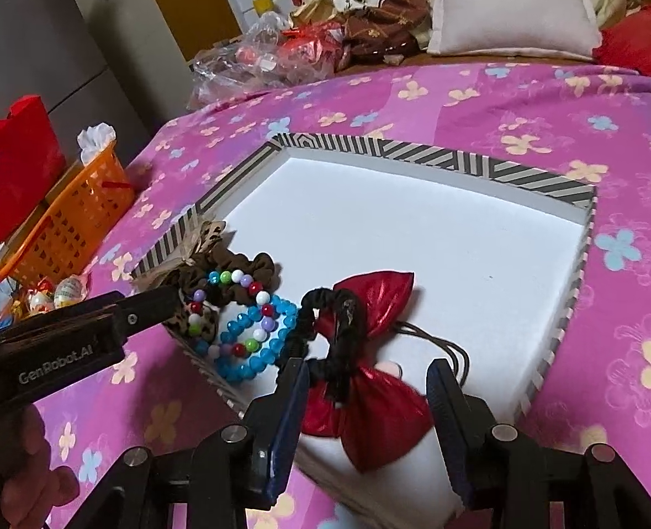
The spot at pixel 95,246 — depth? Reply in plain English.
It's 50.2 centimetres away.
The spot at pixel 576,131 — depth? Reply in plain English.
It's 26.5 centimetres away.
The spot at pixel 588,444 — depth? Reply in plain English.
It's 11.1 centimetres away.
